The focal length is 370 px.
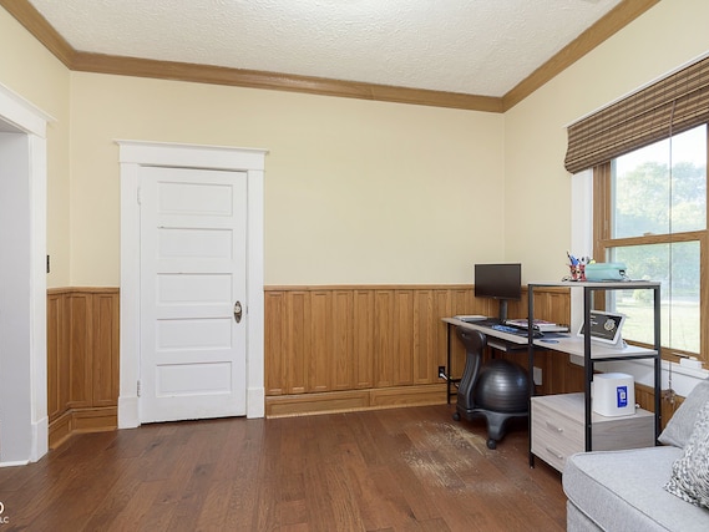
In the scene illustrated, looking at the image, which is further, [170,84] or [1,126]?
[170,84]

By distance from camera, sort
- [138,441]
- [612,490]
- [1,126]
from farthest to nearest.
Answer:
[138,441], [1,126], [612,490]

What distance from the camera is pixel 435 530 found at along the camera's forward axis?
175 centimetres

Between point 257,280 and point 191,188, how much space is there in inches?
36.0

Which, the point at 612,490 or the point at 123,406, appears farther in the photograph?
the point at 123,406

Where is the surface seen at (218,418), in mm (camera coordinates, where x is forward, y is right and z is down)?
(3072, -1112, 1246)

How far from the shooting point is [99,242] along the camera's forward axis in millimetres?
2907

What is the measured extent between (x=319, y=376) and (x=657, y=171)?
2.78 meters

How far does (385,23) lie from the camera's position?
8.10 feet

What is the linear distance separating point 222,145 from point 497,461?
3072 millimetres

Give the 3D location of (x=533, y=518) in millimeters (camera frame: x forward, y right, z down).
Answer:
(1823, 877, 1236)

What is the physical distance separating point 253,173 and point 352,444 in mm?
2238

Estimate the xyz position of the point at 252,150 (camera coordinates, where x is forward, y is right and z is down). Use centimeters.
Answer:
(310, -84, -96)

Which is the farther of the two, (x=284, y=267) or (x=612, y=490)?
(x=284, y=267)

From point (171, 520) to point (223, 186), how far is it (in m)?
2.29

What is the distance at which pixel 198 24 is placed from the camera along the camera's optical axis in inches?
97.9

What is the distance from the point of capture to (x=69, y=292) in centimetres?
282

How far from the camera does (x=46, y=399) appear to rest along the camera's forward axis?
2.56 meters

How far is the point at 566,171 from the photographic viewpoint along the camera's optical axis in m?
2.83

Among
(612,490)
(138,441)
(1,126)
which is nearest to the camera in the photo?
(612,490)

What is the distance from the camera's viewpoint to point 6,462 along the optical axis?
2346mm

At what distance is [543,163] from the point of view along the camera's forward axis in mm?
3074

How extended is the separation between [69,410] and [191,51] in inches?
112
